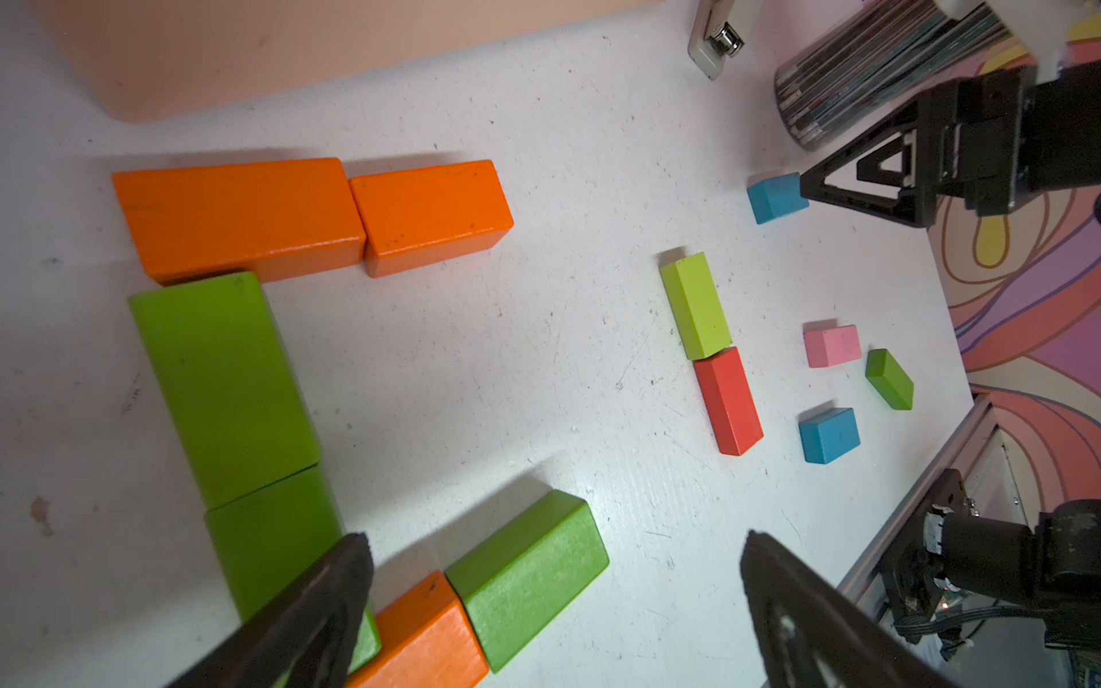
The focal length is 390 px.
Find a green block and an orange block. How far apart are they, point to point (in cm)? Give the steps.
Green block: at (528, 572), depth ≈ 14.7 cm
Orange block: at (423, 637), depth ≈ 12.6 cm
Gap in the image plane ≈ 3.4 cm
Depth gap = 14.7 - 12.6 = 2.1 cm
Distance = √(gap in the image plane² + depth gap²) = √(3.4² + 2.1²) = 4.0 cm
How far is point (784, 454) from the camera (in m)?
0.283
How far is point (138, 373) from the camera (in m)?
0.121
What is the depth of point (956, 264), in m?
0.520
